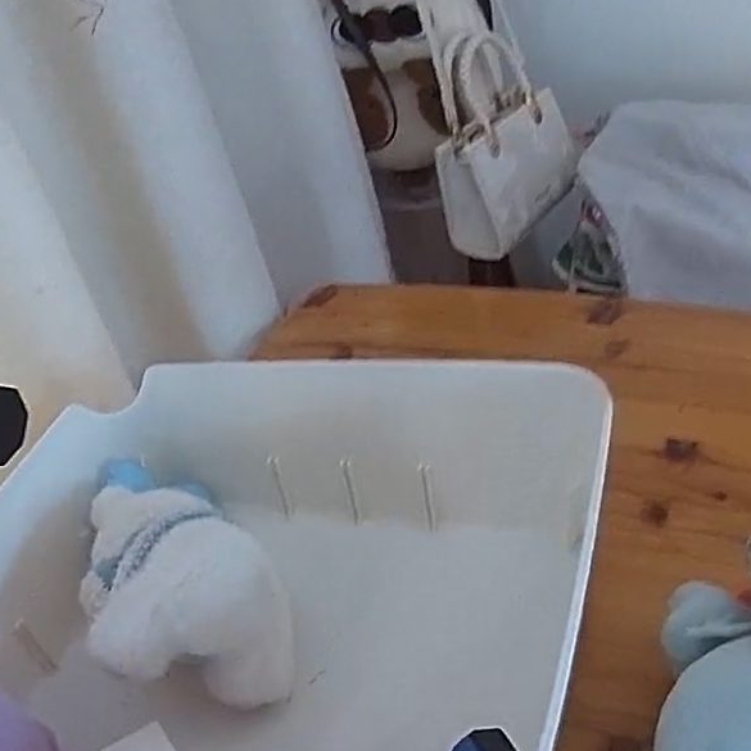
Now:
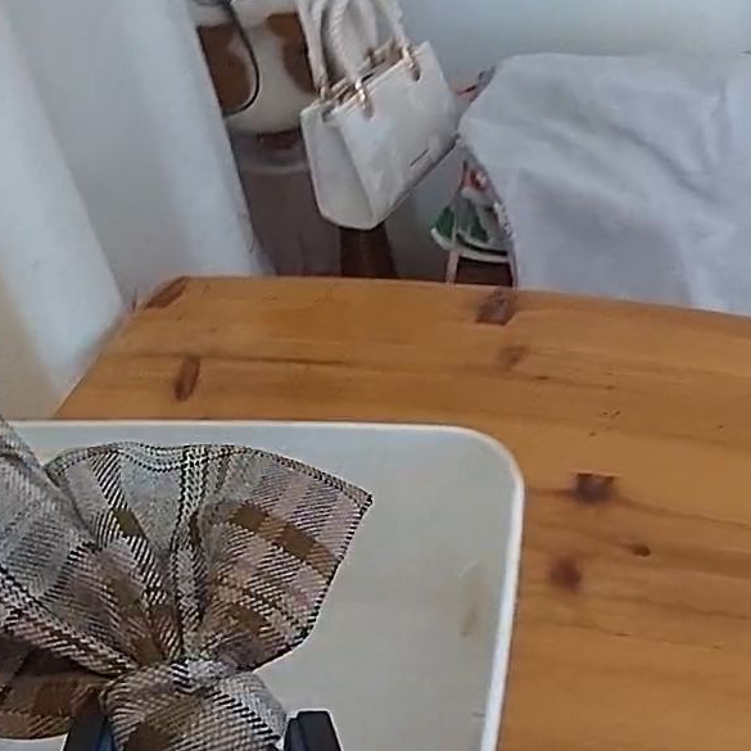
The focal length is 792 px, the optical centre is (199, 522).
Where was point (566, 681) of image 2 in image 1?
[654, 594]
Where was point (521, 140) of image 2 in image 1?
[634, 179]
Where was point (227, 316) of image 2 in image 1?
[373, 314]
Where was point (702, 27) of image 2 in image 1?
out of view
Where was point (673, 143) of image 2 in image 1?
out of view
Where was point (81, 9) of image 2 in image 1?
[245, 47]
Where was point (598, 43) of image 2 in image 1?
[706, 91]
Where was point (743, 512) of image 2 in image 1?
out of view
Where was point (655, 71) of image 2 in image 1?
out of view
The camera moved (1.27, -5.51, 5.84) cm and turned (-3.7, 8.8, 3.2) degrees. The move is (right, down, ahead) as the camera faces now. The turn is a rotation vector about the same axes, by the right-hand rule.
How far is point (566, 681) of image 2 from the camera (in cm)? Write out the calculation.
Match in image 1: (654, 594)
Lens distortion: too large to triangulate
Depth by eye ≈ 25.4 cm
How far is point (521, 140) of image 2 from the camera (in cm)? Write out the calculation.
Match in image 1: (634, 179)
Lens distortion: too large to triangulate
Depth by eye ≈ 65.1 cm
